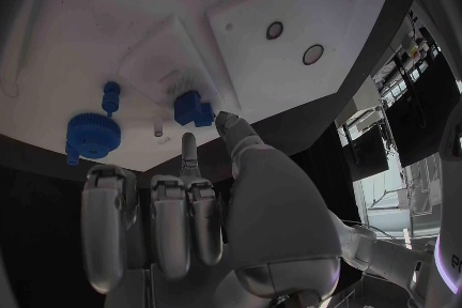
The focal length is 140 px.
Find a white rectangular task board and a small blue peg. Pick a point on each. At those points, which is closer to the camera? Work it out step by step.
White rectangular task board: pixel (288, 71), depth ≈ 12.4 cm
Small blue peg: pixel (110, 95), depth ≈ 8.8 cm
Compare the depths: 8.8 < 12.4
Closer: small blue peg
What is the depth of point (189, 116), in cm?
11.9
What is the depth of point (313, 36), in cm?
8.8
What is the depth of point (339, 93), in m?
0.199
